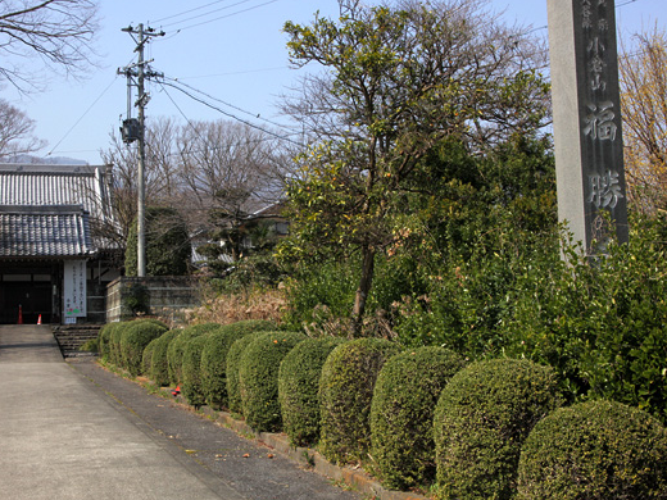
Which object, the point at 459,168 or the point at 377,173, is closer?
the point at 377,173

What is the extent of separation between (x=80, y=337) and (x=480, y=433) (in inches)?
969

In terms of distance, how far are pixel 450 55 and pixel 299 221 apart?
10.1ft

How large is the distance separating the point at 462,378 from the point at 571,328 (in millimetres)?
808

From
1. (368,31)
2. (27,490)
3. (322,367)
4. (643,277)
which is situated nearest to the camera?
(643,277)

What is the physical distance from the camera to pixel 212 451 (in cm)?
812

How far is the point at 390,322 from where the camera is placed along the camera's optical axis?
31.6 ft

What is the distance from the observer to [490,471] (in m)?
4.69

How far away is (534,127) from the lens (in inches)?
476

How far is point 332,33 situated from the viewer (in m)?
9.05

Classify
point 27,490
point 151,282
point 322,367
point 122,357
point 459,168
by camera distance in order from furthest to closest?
point 151,282
point 122,357
point 459,168
point 322,367
point 27,490

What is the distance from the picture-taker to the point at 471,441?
4798 millimetres

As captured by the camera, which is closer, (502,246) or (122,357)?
(502,246)

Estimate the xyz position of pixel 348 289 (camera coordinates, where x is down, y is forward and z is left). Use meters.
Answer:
(0.57, 10.84, -0.21)

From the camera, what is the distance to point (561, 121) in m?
6.35

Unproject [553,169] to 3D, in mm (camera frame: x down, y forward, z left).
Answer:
(-1337, 12378, -3653)

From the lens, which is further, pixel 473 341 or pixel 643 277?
pixel 473 341

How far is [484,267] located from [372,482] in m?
2.32

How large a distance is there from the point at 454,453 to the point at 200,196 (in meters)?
27.4

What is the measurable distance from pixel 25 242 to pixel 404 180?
22881mm

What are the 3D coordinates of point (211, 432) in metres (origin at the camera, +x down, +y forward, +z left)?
(2.31, 9.25, 1.55)

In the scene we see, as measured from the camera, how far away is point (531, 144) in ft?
42.7

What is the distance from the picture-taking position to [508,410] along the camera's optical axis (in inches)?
185
